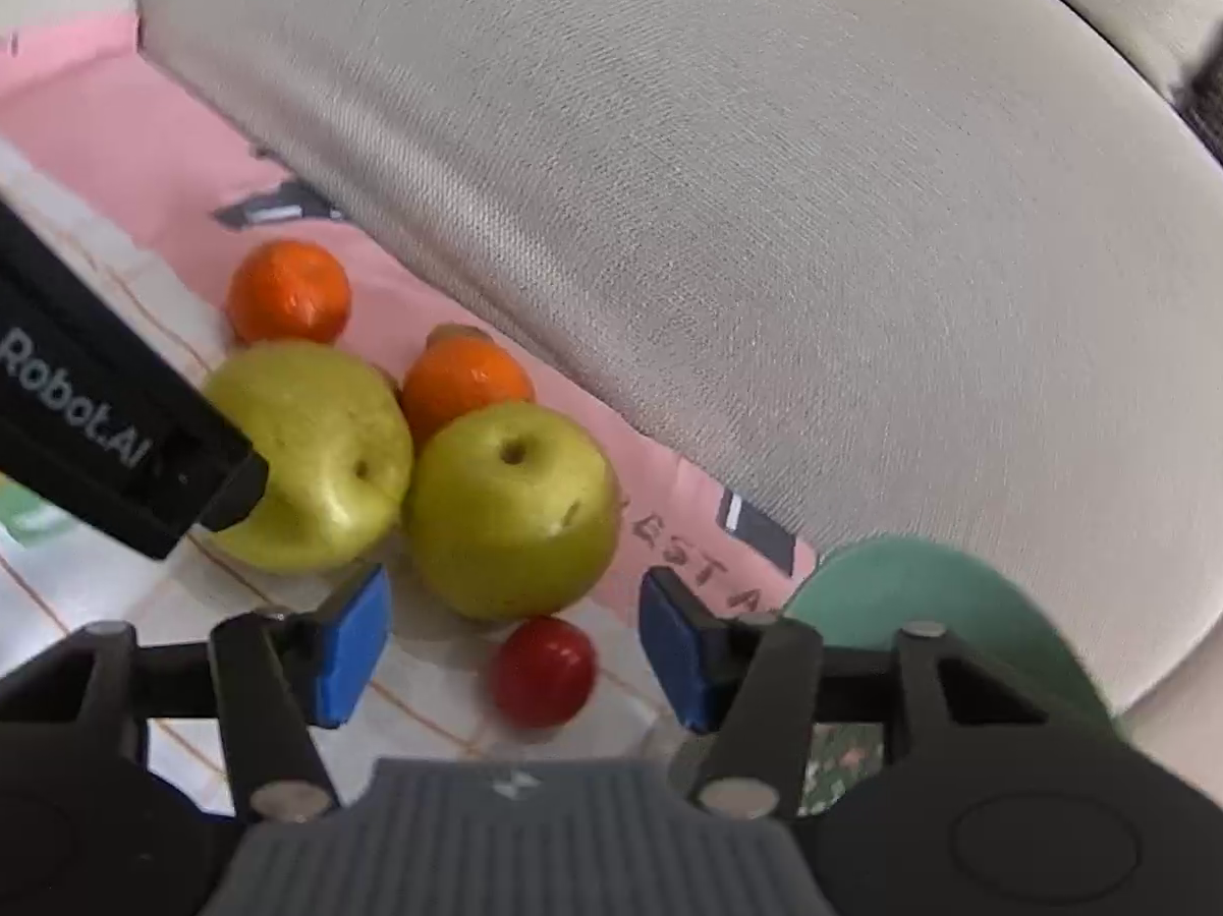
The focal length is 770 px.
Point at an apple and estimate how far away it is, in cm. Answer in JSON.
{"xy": [326, 425], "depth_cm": 19.2}
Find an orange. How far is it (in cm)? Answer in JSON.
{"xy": [286, 292], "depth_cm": 25.5}
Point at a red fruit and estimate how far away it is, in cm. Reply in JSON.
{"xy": [541, 678], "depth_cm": 21.3}
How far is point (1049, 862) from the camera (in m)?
0.04
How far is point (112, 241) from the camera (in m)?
0.27
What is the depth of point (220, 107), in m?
0.40
